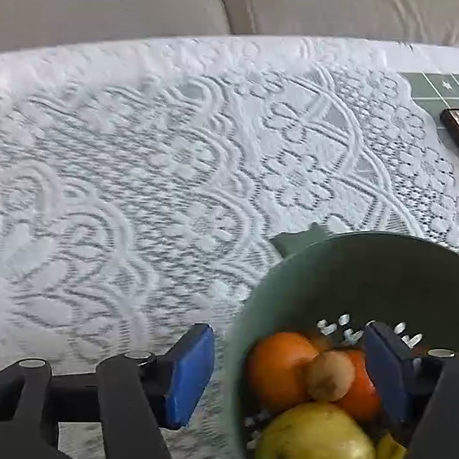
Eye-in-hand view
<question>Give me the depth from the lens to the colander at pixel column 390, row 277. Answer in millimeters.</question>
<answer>That's 309 mm.</answer>
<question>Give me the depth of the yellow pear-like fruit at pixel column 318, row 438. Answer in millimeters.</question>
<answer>That's 224 mm.</answer>
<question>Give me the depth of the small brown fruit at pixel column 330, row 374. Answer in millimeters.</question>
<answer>That's 247 mm.</answer>
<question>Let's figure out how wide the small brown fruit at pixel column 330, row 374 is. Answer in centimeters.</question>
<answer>I'd say 3 cm.</answer>
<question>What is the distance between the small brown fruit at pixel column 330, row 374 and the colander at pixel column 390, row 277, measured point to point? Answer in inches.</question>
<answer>3 in</answer>
